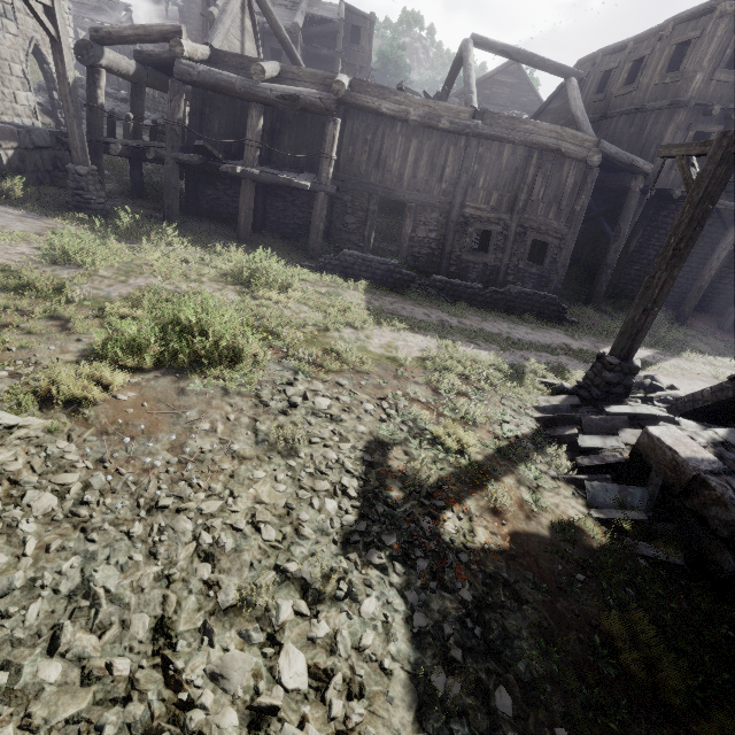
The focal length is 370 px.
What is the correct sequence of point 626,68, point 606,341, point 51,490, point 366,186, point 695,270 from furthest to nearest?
point 695,270
point 626,68
point 366,186
point 606,341
point 51,490

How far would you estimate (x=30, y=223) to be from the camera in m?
8.48

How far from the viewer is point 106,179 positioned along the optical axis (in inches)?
588

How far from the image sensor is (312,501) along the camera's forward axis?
12.7 feet

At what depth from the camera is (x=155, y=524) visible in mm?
3264

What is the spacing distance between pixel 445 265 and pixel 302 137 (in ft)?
23.0

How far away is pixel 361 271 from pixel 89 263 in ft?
22.6

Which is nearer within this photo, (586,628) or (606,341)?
(586,628)

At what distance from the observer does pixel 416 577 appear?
3.46 metres

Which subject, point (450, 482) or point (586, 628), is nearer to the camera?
point (586, 628)

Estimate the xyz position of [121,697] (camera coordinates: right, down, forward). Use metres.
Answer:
(-1.55, 2.08, 2.31)

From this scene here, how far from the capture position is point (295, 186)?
11586 millimetres

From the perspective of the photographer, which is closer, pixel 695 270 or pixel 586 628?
pixel 586 628

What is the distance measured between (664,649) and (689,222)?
5725mm

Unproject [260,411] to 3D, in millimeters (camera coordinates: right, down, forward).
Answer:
(-1450, 597, 4961)

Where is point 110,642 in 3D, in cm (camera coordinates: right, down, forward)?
(-177, 189, 253)

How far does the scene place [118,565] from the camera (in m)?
2.94

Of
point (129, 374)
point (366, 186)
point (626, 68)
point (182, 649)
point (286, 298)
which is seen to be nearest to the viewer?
point (182, 649)

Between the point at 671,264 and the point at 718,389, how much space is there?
2645 millimetres

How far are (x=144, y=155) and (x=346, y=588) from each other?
14554 millimetres

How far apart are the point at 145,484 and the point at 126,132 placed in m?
12.0

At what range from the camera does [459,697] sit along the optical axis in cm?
270

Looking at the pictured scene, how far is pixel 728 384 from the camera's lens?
652cm
